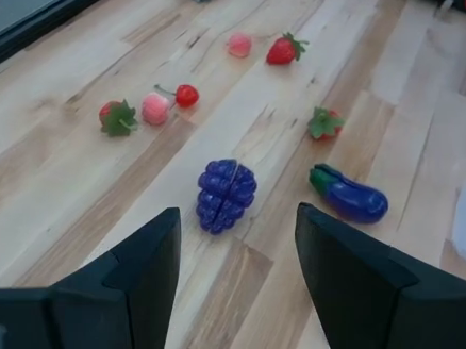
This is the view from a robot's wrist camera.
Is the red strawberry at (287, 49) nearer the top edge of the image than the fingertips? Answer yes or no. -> Yes
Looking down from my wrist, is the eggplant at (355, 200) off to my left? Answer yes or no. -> No
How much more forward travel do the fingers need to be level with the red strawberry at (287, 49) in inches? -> 13.5
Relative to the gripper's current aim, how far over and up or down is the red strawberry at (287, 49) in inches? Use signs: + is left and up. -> [-3.5, +1.6]
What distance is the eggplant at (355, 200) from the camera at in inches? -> 12.1
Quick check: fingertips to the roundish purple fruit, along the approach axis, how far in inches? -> 6.4
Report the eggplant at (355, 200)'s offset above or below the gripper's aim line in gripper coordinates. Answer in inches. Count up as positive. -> -3.3
